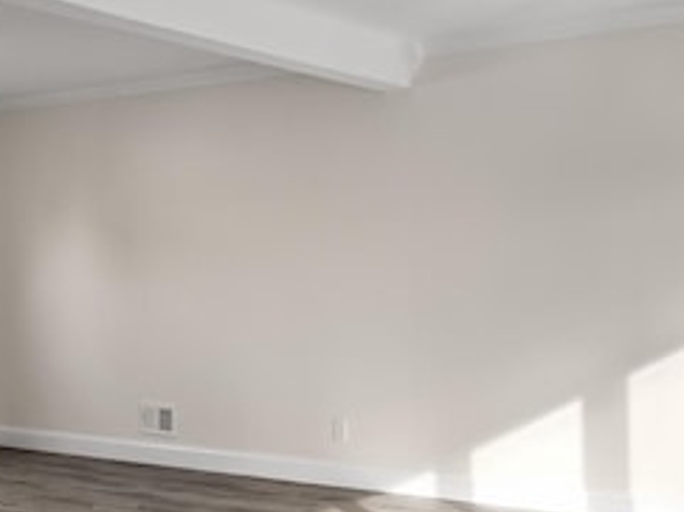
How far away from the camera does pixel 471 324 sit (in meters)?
5.85

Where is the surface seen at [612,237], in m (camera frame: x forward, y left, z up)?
(5.34, -1.36, 0.09)

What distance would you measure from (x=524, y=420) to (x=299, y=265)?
1.75 m

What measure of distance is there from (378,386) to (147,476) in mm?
1667

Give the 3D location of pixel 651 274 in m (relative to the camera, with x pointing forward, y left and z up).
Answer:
(5.20, -1.52, -0.09)

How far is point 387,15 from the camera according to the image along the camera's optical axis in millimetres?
5498

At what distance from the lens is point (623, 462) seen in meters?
5.28

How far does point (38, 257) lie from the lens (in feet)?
26.3

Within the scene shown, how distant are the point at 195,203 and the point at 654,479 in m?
3.44

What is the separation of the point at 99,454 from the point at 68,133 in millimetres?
2236

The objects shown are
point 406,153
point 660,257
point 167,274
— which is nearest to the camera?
point 660,257

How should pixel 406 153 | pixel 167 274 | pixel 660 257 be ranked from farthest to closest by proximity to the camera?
1. pixel 167 274
2. pixel 406 153
3. pixel 660 257

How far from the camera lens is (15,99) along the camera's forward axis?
8102mm

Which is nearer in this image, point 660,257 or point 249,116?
point 660,257

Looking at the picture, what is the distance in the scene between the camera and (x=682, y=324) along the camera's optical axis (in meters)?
5.10

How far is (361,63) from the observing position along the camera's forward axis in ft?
19.1

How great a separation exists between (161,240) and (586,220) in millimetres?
3047

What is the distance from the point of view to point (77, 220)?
25.5 ft

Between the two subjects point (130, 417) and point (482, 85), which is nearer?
point (482, 85)

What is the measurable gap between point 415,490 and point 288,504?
713 millimetres

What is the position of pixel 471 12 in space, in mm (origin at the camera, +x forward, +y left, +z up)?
(5392, -651, 1209)

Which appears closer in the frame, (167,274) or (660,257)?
(660,257)

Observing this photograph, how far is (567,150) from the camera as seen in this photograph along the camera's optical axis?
18.1 ft
